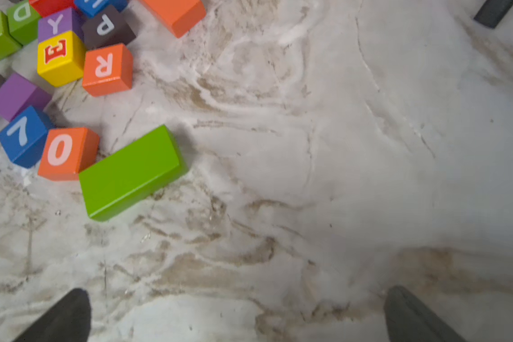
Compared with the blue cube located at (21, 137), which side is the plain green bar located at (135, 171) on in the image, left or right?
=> Right
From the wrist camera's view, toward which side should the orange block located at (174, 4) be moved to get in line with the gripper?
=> Right
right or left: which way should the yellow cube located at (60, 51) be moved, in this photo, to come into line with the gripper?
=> Right
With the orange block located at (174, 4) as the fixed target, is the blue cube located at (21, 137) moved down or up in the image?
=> Up
